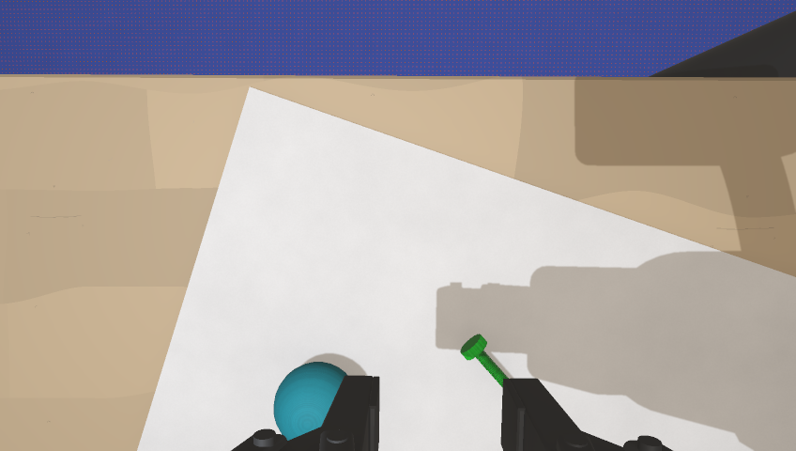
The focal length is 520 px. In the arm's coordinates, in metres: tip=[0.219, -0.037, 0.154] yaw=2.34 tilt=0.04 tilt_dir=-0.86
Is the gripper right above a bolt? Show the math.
Bolt: pixel (485, 360)
Spot straight below the gripper: (432, 300)
Gap right in the image ≈ 0.029 m
Gap up in the image ≈ -0.028 m
Image right, in the arm's axes = (cos(yaw), sin(yaw)) = (cos(2.34), sin(2.34)) = (-0.696, 0.718)
Image up, in the arm's axes = (-sin(yaw), cos(yaw)) = (-0.718, -0.696)
Move = gap right × image right + gap up × image up = 0.029 × (-0.696, 0.718) + (-0.028) × (-0.718, -0.696) = (0.000, 0.040) m
New position = tip + move = (0.219, -0.037) + (0.000, 0.040) = (0.219, 0.003) m
Distance to move = √(0.000² + 0.040²) = 0.040 m
Lined up (within 0.02 m)? 0.040 ≥ 0.02, so no
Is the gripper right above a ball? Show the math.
Ball: pixel (306, 397)
Spot straight below the gripper: (432, 300)
Gap right in the image ≈ -0.059 m
Gap up in the image ≈ -0.038 m
Image right, in the arm's axes = (cos(yaw), sin(yaw)) = (cos(2.34), sin(2.34)) = (-0.696, 0.718)
Image up, in the arm's axes = (-sin(yaw), cos(yaw)) = (-0.718, -0.696)
Move = gap right × image right + gap up × image up = -0.059 × (-0.696, 0.718) + (-0.038) × (-0.718, -0.696) = (0.068, -0.016) m
New position = tip + move = (0.219, -0.037) + (0.068, -0.016) = (0.287, -0.053) m
Distance to move = √(0.068² + (-0.016)²) = 0.070 m
Lined up (within 0.02 m)? 0.070 ≥ 0.02, so no
